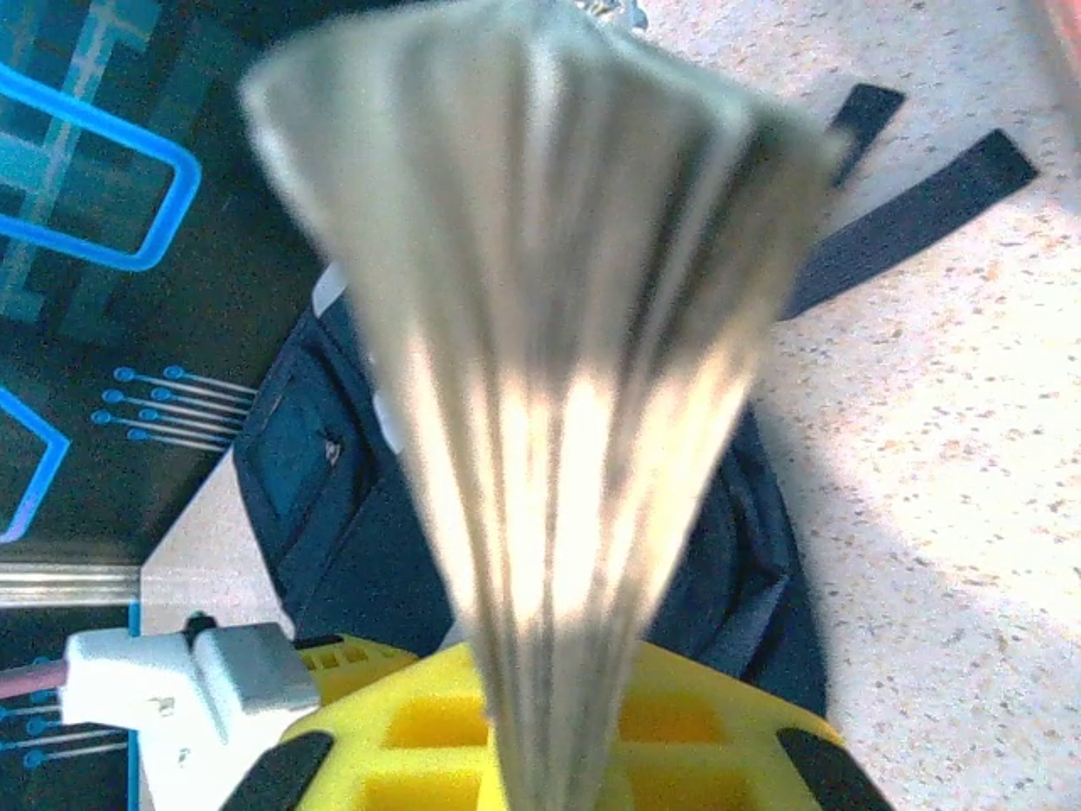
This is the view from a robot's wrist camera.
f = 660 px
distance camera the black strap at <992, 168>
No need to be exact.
~25 centimetres
